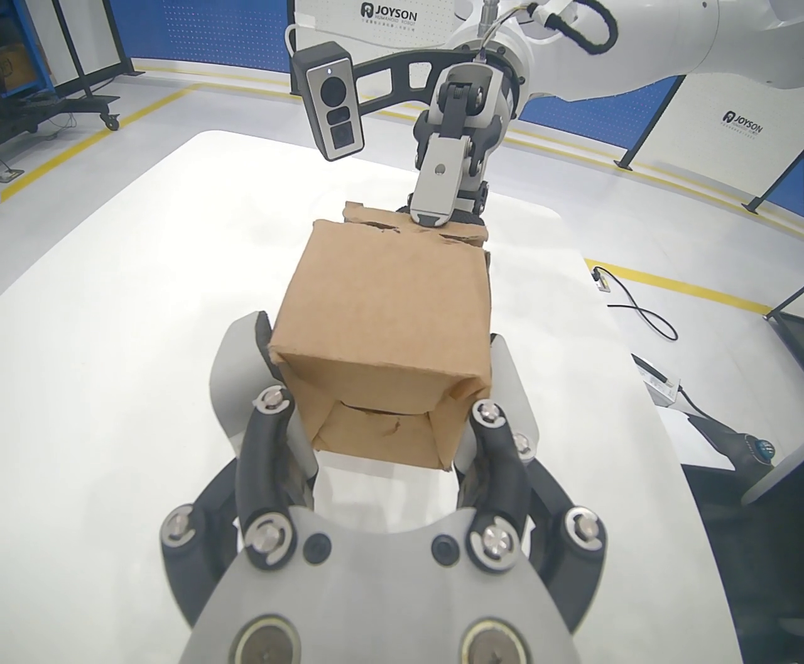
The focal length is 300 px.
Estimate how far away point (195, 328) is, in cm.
24.0
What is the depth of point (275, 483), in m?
0.07
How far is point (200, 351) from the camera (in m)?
0.23
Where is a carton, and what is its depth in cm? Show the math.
Position in the image: (383, 302)
Opposite edges: (278, 315), (490, 354)
Size in pixels = √((490 - 278)² + (354 - 315)²) = 216 px
Physical size ≈ 7.0 cm
Distance from the camera = focal length × physical size / size in pixels = 300 × 7.0 / 216 = 9.7 cm
